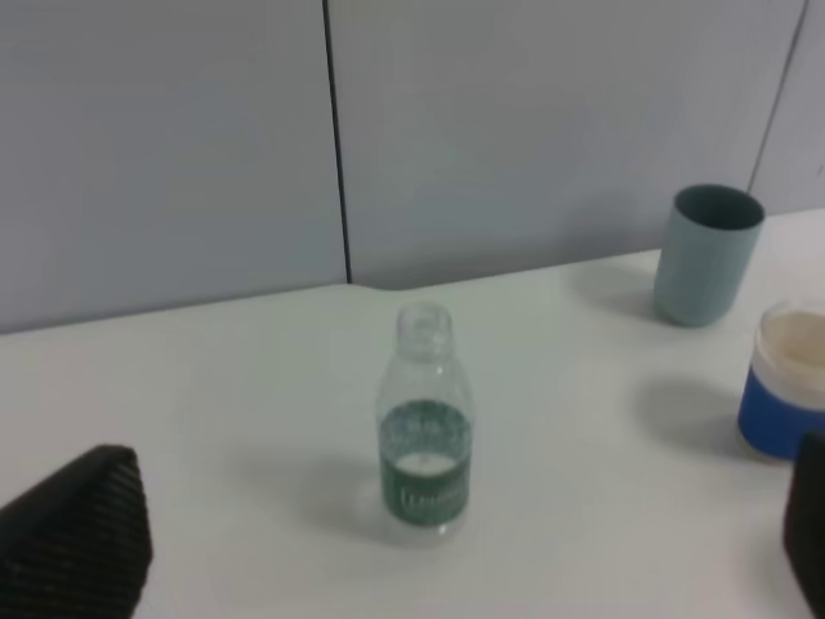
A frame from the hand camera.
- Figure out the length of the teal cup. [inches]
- Approx. 5.0 in.
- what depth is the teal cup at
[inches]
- Approx. 27.8 in.
